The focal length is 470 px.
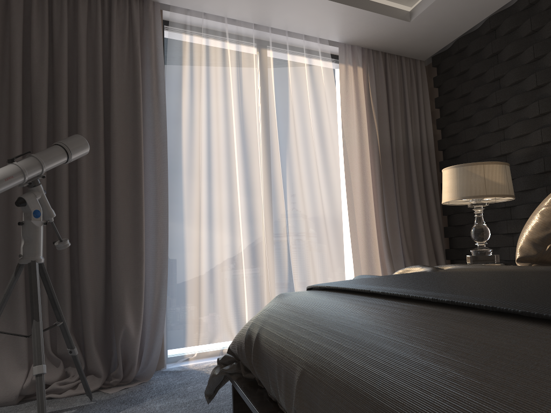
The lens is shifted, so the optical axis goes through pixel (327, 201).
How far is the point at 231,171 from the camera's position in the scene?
11.2ft

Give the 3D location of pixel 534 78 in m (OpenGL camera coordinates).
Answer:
(1.44, 0.86, -3.29)

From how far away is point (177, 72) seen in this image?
333cm

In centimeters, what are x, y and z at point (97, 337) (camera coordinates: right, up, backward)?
(-134, -79, -275)

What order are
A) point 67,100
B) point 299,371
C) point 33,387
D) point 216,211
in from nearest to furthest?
point 299,371, point 33,387, point 67,100, point 216,211

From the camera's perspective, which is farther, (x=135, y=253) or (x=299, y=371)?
(x=135, y=253)

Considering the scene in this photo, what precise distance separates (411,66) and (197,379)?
128 inches

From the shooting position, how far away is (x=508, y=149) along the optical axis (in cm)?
354

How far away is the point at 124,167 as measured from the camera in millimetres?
2990

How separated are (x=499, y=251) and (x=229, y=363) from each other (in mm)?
2451

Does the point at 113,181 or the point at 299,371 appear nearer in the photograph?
the point at 299,371

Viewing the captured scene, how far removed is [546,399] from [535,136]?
303 centimetres

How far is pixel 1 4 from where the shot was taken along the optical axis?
9.24 feet

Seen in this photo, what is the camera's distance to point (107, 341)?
2857 mm

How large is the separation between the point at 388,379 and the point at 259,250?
8.81 ft

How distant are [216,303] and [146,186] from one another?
3.05ft

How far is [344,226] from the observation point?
12.8 feet

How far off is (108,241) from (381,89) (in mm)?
2566

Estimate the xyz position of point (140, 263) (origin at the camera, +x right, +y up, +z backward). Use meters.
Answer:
(-1.15, -0.38, -2.91)

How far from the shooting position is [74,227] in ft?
9.43

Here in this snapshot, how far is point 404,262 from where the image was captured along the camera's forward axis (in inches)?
160

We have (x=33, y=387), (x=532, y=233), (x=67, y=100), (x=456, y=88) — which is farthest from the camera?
(x=456, y=88)

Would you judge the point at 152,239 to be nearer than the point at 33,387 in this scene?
No
